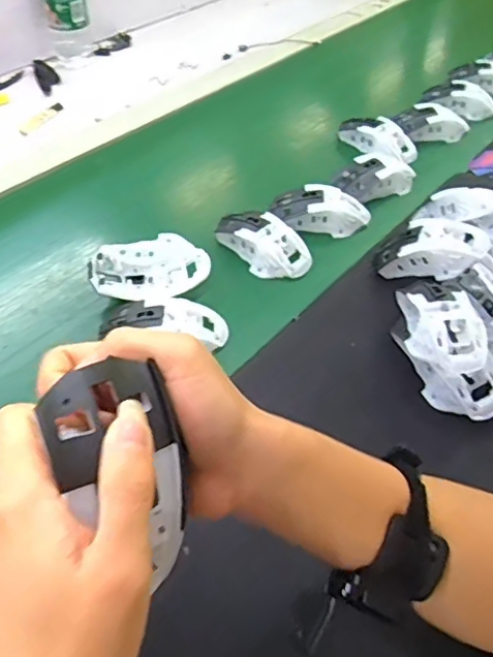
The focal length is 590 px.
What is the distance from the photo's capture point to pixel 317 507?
1.032ft

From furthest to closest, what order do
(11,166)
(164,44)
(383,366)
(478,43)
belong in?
(478,43), (164,44), (11,166), (383,366)

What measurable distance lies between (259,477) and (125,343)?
93 millimetres

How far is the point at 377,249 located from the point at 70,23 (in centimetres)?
62.9

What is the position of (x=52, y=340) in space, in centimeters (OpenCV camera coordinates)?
(-18.3, 0.9, 56.8)

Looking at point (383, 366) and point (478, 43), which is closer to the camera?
point (383, 366)

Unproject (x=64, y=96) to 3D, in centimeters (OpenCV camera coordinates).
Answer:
(-27.6, -35.2, 85.9)

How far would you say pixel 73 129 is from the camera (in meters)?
0.800

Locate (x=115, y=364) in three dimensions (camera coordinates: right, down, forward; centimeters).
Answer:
(-5.8, 1.5, 26.7)

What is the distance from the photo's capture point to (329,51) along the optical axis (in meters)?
1.410

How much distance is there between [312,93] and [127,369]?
4.818 feet

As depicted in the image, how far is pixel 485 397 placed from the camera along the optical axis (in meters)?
0.498

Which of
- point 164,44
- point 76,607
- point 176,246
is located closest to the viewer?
point 76,607

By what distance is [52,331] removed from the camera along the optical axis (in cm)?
57.4

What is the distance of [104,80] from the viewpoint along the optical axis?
899mm

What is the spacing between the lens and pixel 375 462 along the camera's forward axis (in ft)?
1.105

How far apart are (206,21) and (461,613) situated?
1.052 metres

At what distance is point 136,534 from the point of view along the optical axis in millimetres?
229

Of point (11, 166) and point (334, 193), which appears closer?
point (334, 193)

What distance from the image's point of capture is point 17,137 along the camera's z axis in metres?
0.781

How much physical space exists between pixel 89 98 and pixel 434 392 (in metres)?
0.662

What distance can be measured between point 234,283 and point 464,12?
3.816 ft

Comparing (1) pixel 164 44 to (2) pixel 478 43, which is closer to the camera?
(1) pixel 164 44
